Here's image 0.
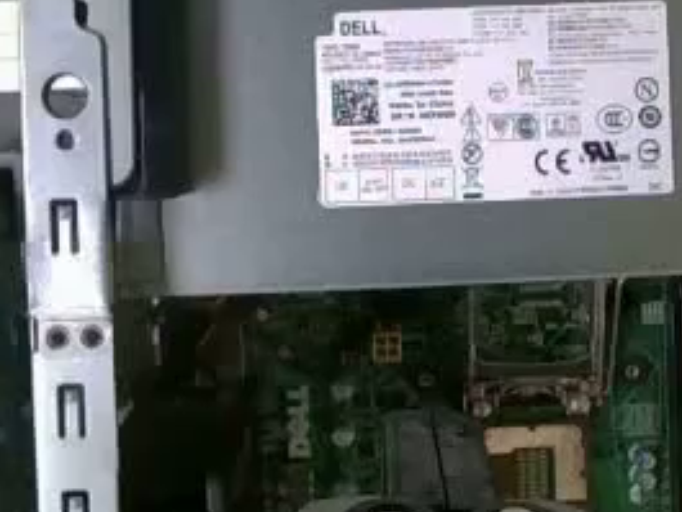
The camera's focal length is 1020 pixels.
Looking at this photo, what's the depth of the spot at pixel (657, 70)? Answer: Approx. 0.219 m.
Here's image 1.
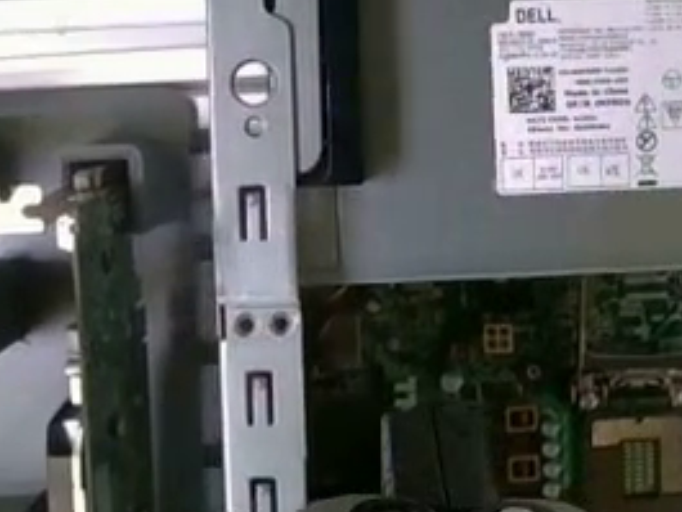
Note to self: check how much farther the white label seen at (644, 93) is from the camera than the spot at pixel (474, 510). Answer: Approx. 0.093 m.
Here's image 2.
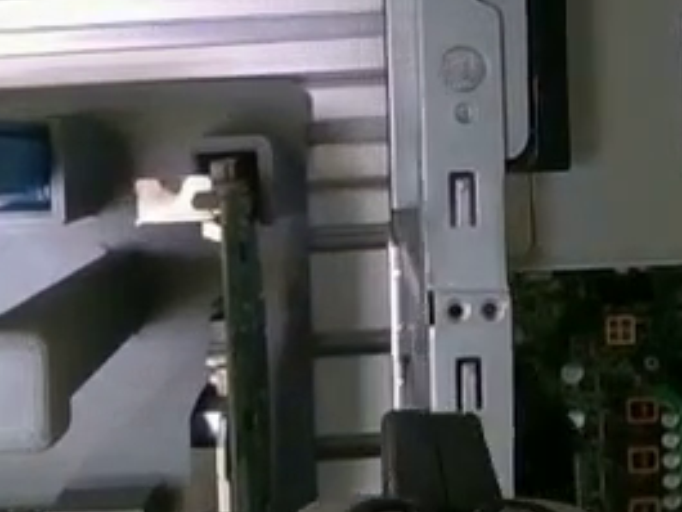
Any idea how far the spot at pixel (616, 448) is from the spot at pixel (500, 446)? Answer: Approx. 0.178 m.
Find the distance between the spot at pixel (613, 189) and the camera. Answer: Approx. 0.222 m.
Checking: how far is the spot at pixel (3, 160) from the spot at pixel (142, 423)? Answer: Approx. 0.123 m.
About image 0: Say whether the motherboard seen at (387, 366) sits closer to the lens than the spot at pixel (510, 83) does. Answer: No.
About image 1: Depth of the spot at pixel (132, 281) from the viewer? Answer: Approx. 0.349 m.
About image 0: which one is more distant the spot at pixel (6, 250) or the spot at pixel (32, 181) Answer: The spot at pixel (6, 250).
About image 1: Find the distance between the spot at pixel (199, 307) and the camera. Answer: Approx. 0.383 m.
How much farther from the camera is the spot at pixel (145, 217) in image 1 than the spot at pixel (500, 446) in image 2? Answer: 0.133 m.
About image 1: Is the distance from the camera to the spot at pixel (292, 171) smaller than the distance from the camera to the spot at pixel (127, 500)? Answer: Yes.
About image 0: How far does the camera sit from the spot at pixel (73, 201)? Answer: Approx. 0.208 m.
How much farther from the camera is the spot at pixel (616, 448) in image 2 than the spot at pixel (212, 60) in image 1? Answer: 0.171 m.
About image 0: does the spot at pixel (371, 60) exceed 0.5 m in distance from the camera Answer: No.
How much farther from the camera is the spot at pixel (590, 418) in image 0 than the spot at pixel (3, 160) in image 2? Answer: 0.073 m.
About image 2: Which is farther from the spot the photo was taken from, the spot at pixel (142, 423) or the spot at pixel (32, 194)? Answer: The spot at pixel (142, 423).
